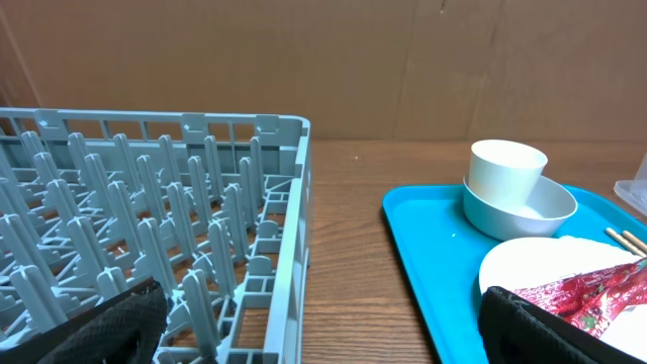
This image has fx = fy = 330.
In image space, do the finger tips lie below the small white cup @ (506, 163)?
Yes.
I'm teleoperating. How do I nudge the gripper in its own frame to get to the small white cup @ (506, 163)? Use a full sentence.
In the end effector's own frame, reaching the small white cup @ (506, 163) takes a move of 20.6 cm right, 7.0 cm down and 26.9 cm forward.
